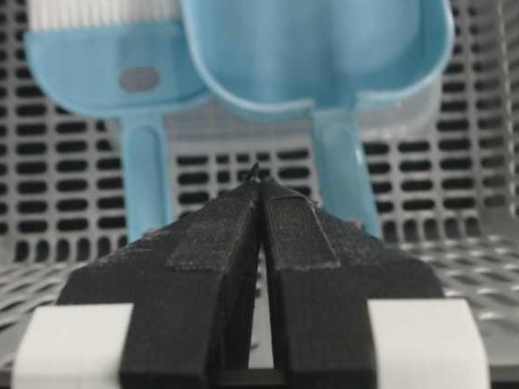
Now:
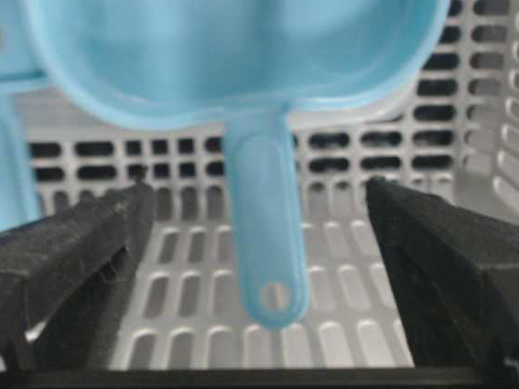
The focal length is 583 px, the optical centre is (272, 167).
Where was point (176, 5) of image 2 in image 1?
[275, 56]
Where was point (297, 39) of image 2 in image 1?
[356, 75]
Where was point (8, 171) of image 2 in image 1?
[155, 167]
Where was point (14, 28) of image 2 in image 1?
[168, 72]
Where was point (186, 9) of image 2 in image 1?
[281, 58]
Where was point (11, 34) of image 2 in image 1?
[166, 75]
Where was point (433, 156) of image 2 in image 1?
[460, 198]
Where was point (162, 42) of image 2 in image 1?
[266, 78]
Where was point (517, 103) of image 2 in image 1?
[517, 140]
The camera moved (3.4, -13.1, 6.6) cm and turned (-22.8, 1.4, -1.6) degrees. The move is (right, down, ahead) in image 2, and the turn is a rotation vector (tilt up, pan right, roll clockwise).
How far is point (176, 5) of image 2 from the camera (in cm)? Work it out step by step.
In image 1: (275, 56)
Lens distortion: small
With the camera's turn undone = (275, 56) rotated by (22.8, -1.4, 1.6) degrees = (267, -220)
Disparity in y = -220 - 5 = -225 px
Pixels from centre = -220 - 167 = -387 px
Depth = (focal length × move down - pixels from centre × move ahead) / disparity = (583 × (-13.1) - (-387) × 6.6) / (-225) = (-7637.3 - (-2554.2)) / (-225) = -5083.1 / (-225) = 22.6 cm
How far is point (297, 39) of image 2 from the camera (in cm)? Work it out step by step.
In image 1: (356, 75)
Lens distortion: small
With the camera's turn undone = (356, 75) rotated by (22.8, -1.4, 1.6) degrees = (360, -190)
Disparity in y = -190 - 39 = -229 px
Pixels from centre = -190 - 167 = -357 px
Depth = (focal length × move down - pixels from centre × move ahead) / disparity = (583 × (-13.1) - (-357) × 6.6) / (-229) = (-7637.3 - (-2356.2)) / (-229) = -5281.1 / (-229) = 23.1 cm
